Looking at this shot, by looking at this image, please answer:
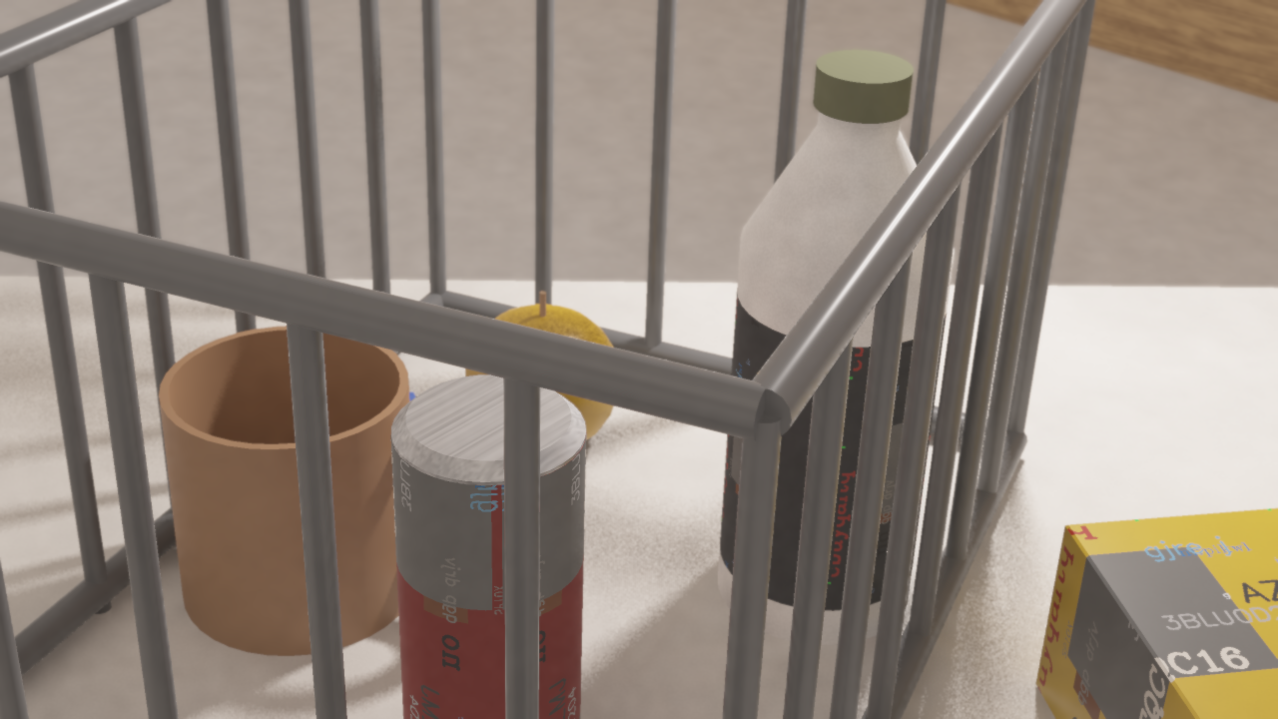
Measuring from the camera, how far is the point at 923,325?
19.11 inches

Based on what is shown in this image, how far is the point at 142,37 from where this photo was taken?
118.12 inches

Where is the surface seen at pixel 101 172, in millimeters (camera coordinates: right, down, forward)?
(-767, -267, 2504)

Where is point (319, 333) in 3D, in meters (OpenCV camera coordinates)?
(-0.070, -0.006, 0.385)

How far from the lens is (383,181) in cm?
72.5

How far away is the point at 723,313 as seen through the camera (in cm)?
82.1

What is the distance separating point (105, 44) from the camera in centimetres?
296.4

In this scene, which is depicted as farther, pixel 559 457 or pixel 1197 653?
pixel 1197 653

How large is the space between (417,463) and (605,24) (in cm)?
274.9

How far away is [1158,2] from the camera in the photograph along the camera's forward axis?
117.94 inches

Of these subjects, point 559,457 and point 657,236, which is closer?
point 559,457

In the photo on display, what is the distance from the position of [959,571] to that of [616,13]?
2.67m

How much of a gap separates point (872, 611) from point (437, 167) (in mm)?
290

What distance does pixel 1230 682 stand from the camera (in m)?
0.49

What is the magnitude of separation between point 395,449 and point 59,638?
18.7 centimetres

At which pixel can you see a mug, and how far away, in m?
[260,493], 0.562 m

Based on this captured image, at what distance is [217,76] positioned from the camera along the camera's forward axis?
608mm

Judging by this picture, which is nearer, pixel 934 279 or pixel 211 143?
pixel 934 279
